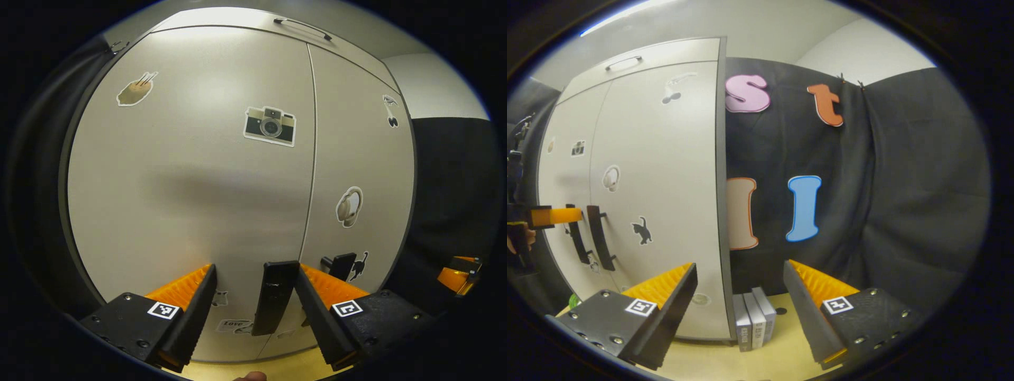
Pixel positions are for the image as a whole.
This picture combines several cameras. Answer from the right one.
how far away is the black cloth wall at <876, 212> from the camera in this shot
Report lengths in metres. Number only. 0.696
Looking at this photo, what's the depth of the spot at <795, 170> in metres? Number only. 0.661
Depth of the spot at <763, 232> from the viewer in metres? Number only. 0.670
From where the camera stands, is the spot at <621, 218> or the spot at <864, 265> closer? spot at <621, 218>
which is nearer, the spot at <800, 71> or the spot at <769, 315> spot at <769, 315>
what is distance of the spot at <683, 119> to the camera
Report lengths in metres. Number only. 0.252
